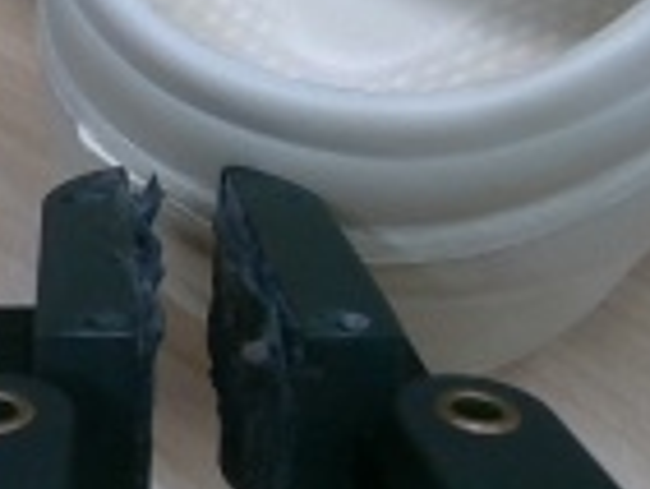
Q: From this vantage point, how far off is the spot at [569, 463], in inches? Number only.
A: 3
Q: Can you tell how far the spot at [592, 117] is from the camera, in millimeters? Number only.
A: 105
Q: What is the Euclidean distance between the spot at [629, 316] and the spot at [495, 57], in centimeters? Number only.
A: 5
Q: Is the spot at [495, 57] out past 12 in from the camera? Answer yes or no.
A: No
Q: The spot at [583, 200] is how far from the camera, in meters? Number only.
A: 0.11
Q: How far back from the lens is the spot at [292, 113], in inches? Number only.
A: 4
